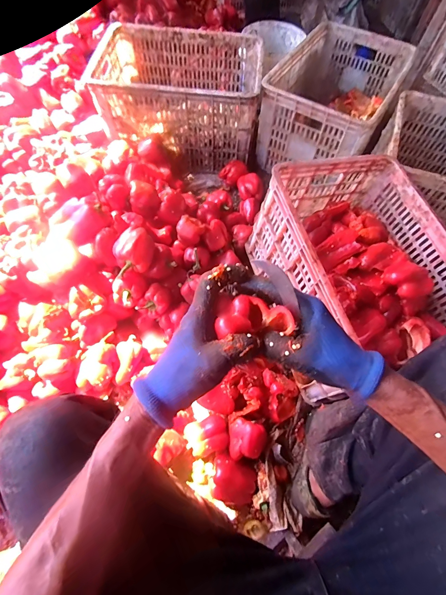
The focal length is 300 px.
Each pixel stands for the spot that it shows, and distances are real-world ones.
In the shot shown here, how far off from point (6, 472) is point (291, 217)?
0.593 meters

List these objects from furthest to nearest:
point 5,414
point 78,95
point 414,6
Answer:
point 414,6
point 78,95
point 5,414

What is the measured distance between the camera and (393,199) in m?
0.795

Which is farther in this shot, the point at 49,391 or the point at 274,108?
the point at 274,108

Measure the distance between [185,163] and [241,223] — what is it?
1.172ft

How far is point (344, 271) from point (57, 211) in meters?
0.691

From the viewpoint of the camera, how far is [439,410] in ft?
0.968

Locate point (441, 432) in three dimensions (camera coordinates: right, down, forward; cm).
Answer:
(21.0, 12.9, 29.2)

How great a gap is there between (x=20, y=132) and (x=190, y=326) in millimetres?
1265

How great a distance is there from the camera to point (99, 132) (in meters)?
1.049

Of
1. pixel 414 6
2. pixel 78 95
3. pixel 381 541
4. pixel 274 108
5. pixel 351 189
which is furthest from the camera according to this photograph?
pixel 414 6

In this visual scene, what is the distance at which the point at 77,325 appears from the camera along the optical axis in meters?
0.737

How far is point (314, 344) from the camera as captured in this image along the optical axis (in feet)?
1.012

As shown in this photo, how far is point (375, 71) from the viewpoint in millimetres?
1188

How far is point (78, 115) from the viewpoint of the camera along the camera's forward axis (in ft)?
3.745

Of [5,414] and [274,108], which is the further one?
[274,108]

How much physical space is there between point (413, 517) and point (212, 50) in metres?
1.416

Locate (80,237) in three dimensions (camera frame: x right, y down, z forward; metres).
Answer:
(-0.335, -0.142, 0.717)

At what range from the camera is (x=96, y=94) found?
94.5 centimetres

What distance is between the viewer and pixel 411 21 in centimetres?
157.9

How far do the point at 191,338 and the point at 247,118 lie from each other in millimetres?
913

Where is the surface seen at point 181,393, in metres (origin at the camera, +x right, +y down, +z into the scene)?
(-0.039, 0.089, 0.284)

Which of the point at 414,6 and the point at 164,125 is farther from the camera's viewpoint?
the point at 414,6
